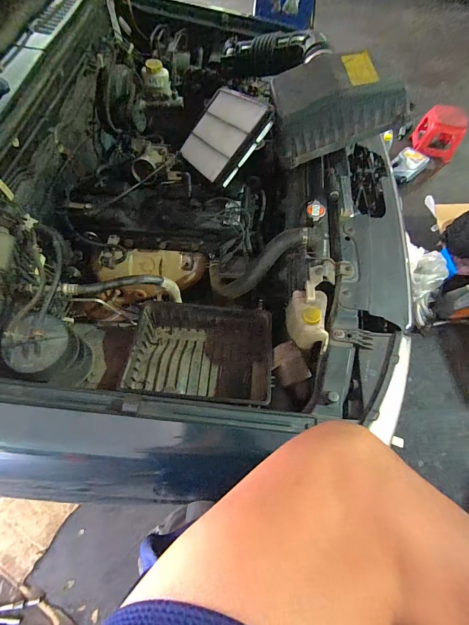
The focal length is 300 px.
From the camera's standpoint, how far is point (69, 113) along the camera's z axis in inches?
34.73

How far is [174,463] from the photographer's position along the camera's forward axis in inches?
27.37

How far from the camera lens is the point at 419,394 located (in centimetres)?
154.7

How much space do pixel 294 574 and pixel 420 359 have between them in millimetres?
1784

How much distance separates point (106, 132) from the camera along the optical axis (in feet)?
3.73

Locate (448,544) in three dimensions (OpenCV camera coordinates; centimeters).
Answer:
(11.4, 12.4, 16.1)

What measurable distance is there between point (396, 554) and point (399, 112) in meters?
0.90

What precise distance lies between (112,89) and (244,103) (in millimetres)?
522

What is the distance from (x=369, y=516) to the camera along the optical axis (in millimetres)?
164

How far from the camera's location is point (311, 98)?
737 millimetres

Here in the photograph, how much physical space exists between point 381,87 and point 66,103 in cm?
84.6

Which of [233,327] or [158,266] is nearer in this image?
[233,327]

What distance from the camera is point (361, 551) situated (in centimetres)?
15.2

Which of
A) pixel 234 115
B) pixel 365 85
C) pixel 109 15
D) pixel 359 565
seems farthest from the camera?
pixel 109 15

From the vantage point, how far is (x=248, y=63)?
38.65 inches

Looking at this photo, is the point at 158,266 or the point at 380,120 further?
the point at 158,266

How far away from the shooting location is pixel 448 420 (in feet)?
4.87

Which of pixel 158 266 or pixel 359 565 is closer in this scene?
pixel 359 565

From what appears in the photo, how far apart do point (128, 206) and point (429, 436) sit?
169.0 cm

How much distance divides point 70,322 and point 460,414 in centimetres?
175.6

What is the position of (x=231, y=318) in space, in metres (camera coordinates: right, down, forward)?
(-0.009, 0.018, 0.804)

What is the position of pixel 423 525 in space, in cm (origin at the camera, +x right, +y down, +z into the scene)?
(10.4, 11.8, 16.6)

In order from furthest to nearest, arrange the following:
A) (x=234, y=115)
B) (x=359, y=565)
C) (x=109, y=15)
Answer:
1. (x=109, y=15)
2. (x=234, y=115)
3. (x=359, y=565)
